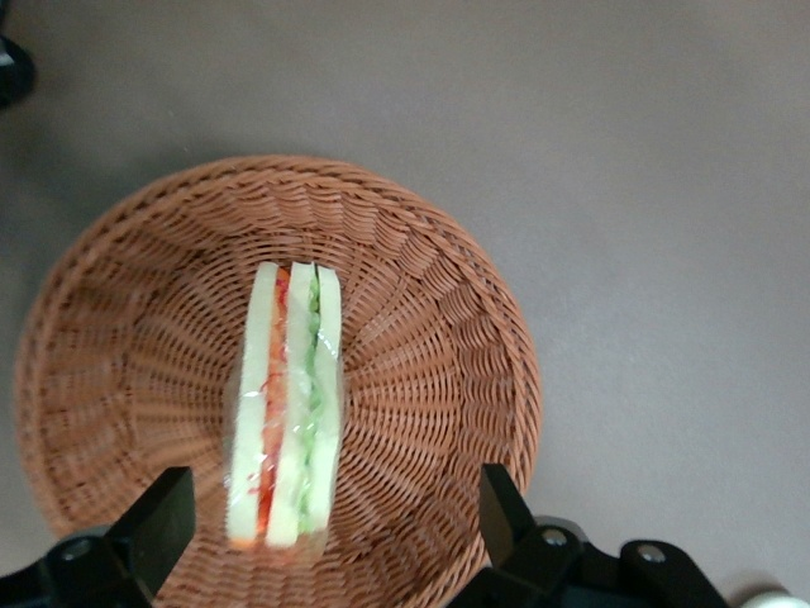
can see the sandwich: true
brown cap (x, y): not in the image
